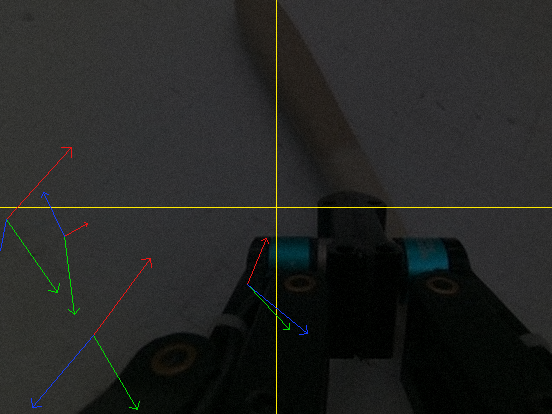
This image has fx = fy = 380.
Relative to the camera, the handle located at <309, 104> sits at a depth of 0.144 meters.
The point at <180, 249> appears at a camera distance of 0.129 meters.
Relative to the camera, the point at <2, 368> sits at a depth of 0.113 meters.
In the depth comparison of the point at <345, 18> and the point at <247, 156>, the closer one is the point at <247, 156>.
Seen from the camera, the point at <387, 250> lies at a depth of 0.071 meters.
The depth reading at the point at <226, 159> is 0.148 meters.
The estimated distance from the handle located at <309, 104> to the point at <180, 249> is 0.071 meters.
